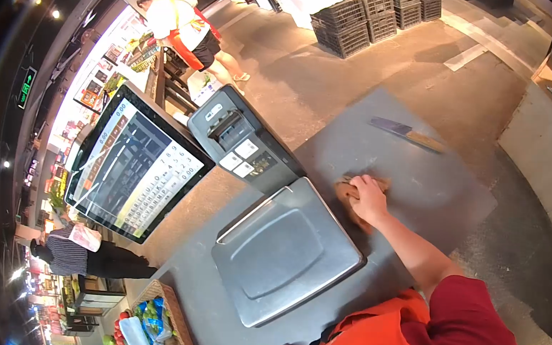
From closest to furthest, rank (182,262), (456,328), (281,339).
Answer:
(456,328), (281,339), (182,262)

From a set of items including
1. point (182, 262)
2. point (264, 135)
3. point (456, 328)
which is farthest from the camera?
point (182, 262)

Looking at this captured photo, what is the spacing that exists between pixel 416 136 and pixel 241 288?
0.658 m

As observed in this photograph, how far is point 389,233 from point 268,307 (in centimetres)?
33.0

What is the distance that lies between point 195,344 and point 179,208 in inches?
56.41

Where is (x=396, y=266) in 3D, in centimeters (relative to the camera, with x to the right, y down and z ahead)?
(29.9, 23.3, 45.3)

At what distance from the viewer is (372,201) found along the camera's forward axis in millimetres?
444

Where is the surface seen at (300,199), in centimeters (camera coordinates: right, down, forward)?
(6.1, 6.8, 54.2)

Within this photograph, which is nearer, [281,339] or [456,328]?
[456,328]

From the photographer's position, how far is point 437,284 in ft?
0.843

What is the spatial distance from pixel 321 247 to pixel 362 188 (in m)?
0.166

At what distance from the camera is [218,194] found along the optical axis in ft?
5.801

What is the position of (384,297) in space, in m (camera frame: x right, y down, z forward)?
(0.269, 0.314, 0.438)

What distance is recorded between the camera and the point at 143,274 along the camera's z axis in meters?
1.266

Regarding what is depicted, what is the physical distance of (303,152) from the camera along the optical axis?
70.4 cm

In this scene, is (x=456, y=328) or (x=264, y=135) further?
(x=264, y=135)

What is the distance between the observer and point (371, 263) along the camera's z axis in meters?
0.482

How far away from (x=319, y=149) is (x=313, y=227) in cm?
28.7

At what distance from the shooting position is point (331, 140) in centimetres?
68.6

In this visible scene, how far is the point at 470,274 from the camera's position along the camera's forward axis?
73.6 cm

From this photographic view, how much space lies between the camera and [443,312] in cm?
17.2

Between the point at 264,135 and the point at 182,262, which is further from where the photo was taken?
the point at 182,262

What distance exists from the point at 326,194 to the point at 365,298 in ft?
0.998
